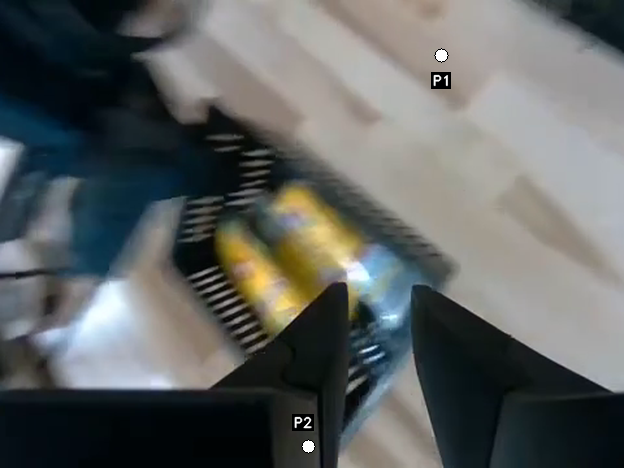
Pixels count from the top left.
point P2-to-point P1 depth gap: 30.5 centimeters
